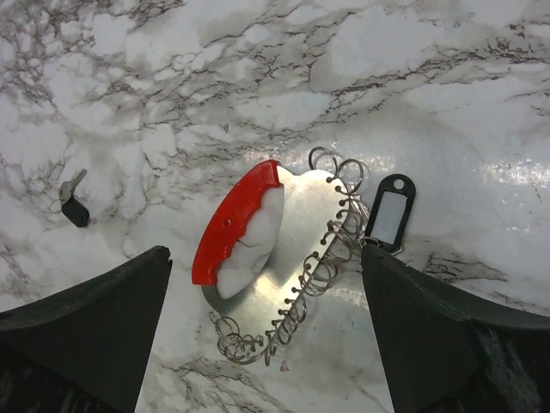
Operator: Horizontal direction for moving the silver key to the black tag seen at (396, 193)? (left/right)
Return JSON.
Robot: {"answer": "right"}
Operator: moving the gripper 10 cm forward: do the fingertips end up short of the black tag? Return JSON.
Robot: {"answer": false}
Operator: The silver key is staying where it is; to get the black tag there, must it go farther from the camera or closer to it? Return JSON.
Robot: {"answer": "farther"}
